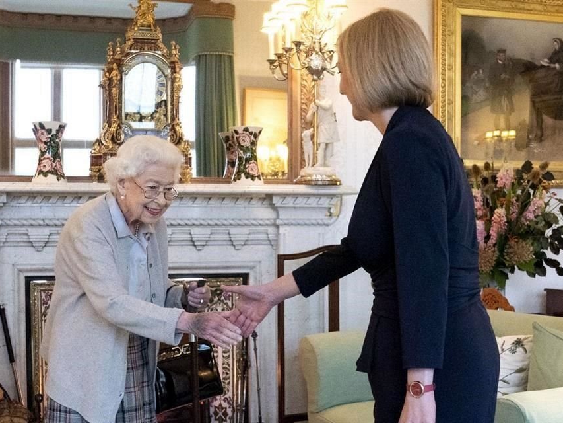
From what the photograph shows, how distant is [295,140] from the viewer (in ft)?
14.4

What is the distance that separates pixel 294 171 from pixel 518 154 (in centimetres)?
149

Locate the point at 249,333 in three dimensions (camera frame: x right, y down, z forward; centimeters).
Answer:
(-10, 36, 230)

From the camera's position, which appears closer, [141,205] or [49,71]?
[141,205]

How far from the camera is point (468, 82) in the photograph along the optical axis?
187 inches

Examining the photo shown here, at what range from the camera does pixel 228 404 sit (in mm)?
4337

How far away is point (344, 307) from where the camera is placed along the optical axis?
4.53 metres

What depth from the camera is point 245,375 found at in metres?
4.32

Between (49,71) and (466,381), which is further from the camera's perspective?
(49,71)

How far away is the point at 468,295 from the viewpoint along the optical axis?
1591 millimetres

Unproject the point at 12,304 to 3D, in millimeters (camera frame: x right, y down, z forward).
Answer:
(-1412, 488, 4031)

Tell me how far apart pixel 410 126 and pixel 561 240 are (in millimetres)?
2995

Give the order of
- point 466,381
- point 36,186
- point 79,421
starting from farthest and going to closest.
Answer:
point 36,186
point 79,421
point 466,381

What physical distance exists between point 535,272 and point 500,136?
95 centimetres

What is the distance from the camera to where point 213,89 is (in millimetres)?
4277

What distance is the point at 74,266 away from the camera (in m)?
2.25

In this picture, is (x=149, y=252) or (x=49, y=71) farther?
(x=49, y=71)

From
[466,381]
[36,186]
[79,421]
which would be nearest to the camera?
[466,381]

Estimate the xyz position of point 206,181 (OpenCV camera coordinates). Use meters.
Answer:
(-0.42, -0.17, 4.24)

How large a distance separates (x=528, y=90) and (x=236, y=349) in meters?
2.44

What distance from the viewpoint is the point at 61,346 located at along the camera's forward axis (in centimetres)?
226

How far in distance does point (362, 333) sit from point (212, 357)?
41.3 inches

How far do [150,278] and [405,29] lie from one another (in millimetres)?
1221
